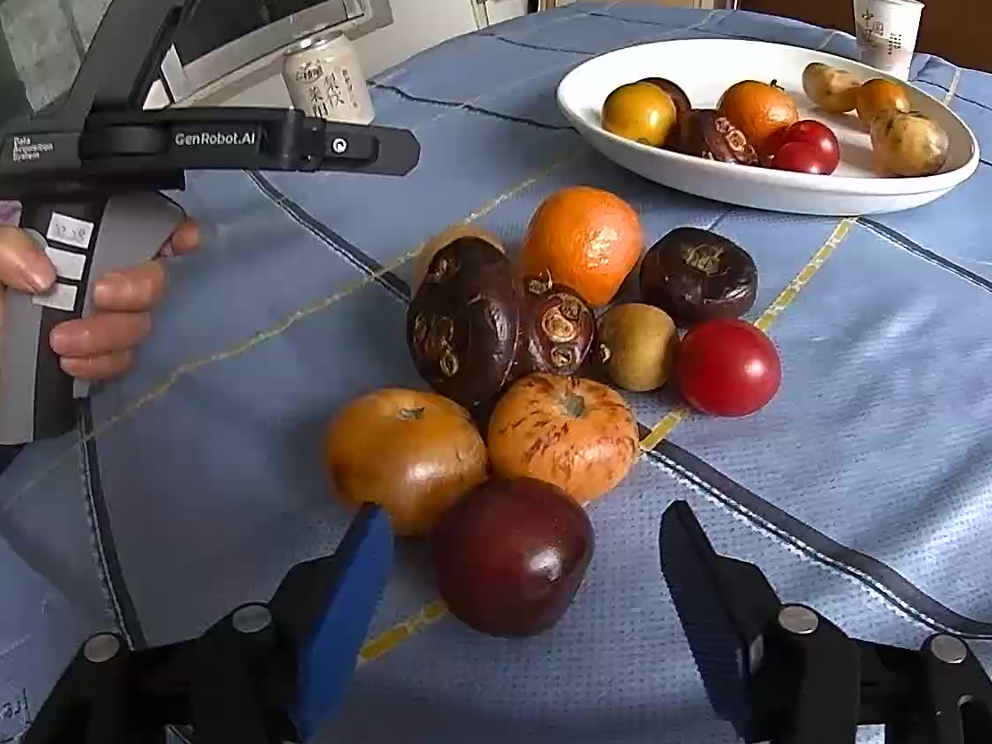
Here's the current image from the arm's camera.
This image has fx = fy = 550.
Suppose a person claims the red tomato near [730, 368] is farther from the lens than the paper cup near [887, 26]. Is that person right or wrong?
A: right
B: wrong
B: wrong
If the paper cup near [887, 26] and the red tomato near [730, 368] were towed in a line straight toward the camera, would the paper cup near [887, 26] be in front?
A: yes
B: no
B: no
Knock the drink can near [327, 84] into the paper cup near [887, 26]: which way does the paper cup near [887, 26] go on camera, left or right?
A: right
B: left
A: right
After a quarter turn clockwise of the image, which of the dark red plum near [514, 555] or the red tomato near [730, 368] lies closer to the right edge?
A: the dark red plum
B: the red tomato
B: the red tomato
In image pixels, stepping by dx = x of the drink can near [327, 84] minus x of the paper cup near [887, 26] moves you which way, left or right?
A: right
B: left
B: left
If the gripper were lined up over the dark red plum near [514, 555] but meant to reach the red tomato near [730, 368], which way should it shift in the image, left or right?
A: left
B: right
B: right
